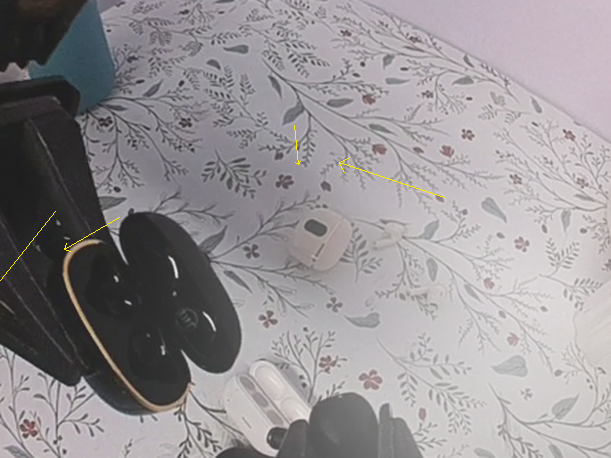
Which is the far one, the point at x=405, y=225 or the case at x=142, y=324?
The point at x=405, y=225.
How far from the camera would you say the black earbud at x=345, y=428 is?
8.9 cm.
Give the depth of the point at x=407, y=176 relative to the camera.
45.1 cm.
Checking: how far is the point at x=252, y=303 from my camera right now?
37.3 cm.
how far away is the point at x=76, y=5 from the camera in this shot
11.1 cm.
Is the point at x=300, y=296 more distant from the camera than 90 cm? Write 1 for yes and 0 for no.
0
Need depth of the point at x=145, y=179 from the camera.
42.9 cm.
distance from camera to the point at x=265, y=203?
42.5 cm.
